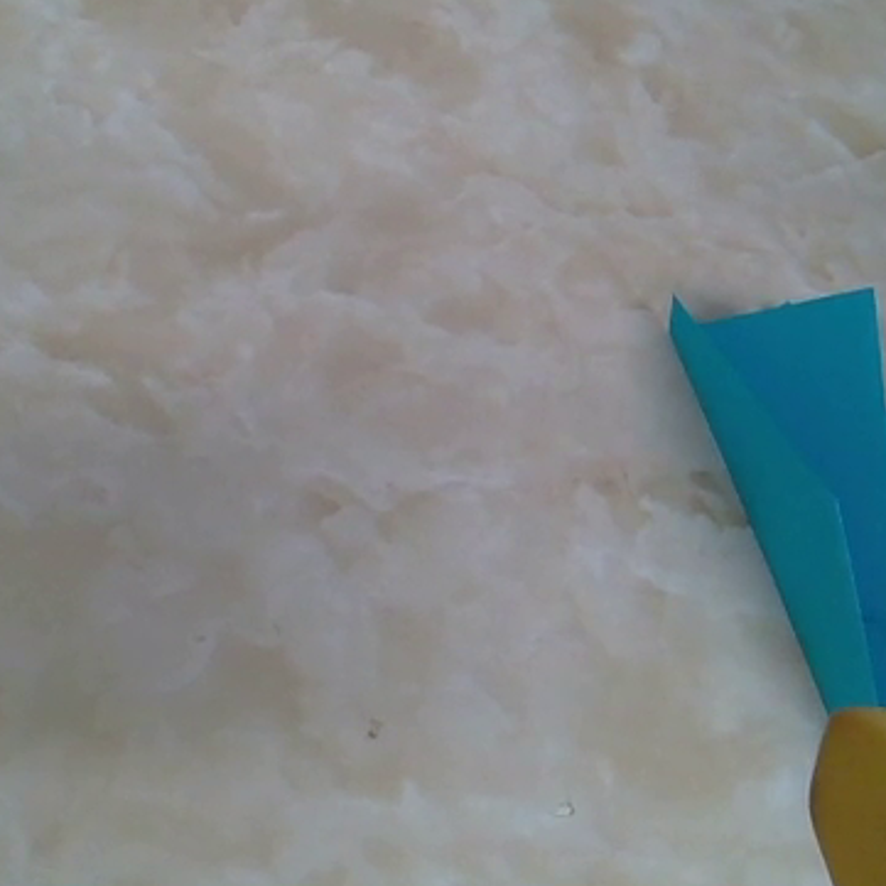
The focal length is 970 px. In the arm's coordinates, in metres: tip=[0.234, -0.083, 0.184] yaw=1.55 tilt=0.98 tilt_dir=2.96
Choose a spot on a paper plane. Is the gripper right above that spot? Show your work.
Paper plane: at (862, 528)
Spot straight below the gripper: (188, 860)
Gap right in the image ≈ 0.183 m
Gap up in the image ≈ 0.089 m
Image right, in the arm's axes = (cos(yaw), sin(yaw)) = (cos(1.55), sin(1.55)) = (0.021, 1.000)
Image up, in the arm's axes = (-sin(yaw), cos(yaw)) = (-1.000, 0.021)
Move = gap right · image right + gap up · image up = 0.183 · (0.021, 1.000) + 0.089 · (-1.000, 0.021) = (-0.085, 0.185) m
New position = tip + move = (0.234, -0.083) + (-0.085, 0.185) = (0.149, 0.102) m
Length of the move = √((-0.085)² + 0.185²) = 0.204 m
Lined up (within 0.02 m)? 0.204 ≥ 0.02, so no
